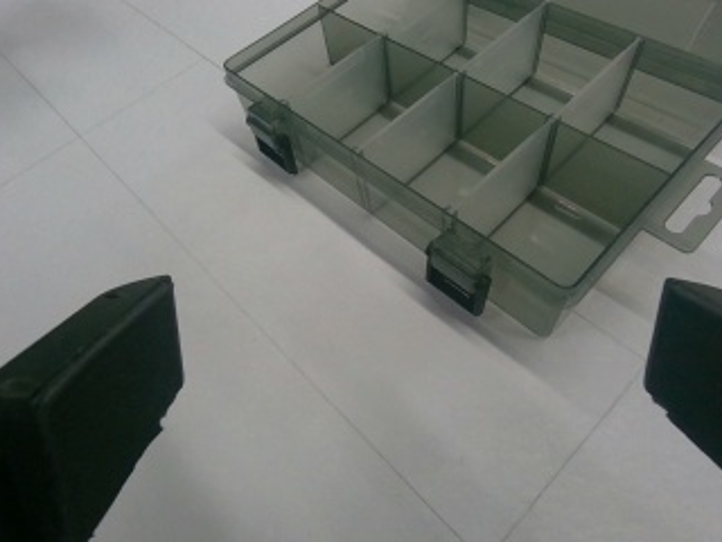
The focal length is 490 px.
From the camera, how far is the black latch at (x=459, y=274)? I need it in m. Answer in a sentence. In this image, the depth of the black latch at (x=459, y=274) is roughly 0.179 meters.
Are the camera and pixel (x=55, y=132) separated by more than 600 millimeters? No.
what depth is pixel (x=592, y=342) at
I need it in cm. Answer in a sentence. In this image, the depth of pixel (x=592, y=342) is roughly 18.6 centimeters.
